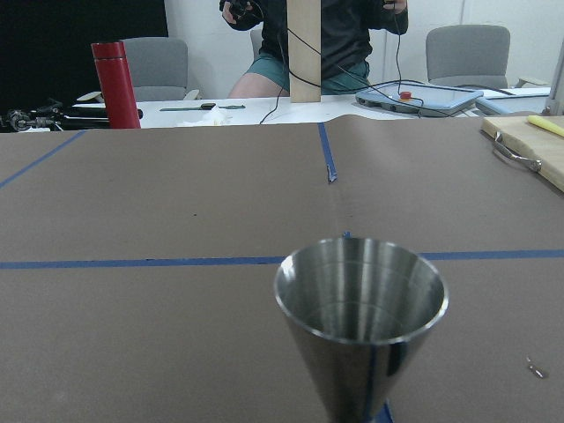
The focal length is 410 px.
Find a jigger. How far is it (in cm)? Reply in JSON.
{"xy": [361, 301], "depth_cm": 14.1}
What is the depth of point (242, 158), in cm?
55.4
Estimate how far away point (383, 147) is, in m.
0.56
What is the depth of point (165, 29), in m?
2.22
